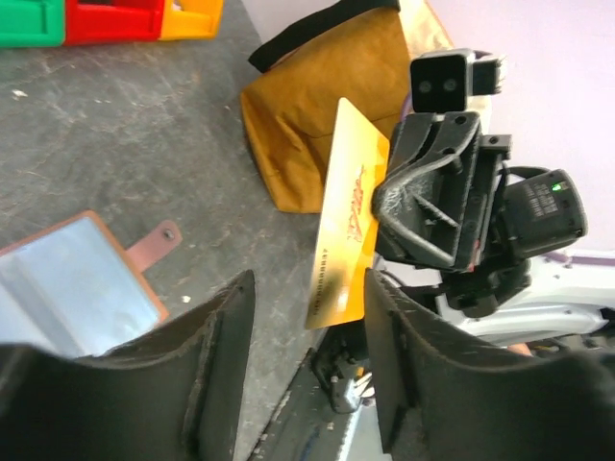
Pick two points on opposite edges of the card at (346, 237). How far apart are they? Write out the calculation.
Real size ≈ 8.8 cm
Edge pixels: (333, 325), (365, 116)
Apparent size = √((365 − 333)² + (325 − 116)²) = 211 px
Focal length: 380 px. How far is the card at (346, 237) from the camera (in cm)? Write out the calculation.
Distance from the camera = focal length × real size ÷ apparent size = 380 × 8.8 ÷ 211 = 15.8 cm
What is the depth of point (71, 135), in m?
0.299
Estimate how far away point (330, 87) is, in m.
0.449
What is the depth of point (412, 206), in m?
0.198
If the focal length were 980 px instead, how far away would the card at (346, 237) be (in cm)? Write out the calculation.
Distance from the camera = focal length × real size ÷ apparent size = 980 × 8.8 ÷ 211 = 40.9 cm
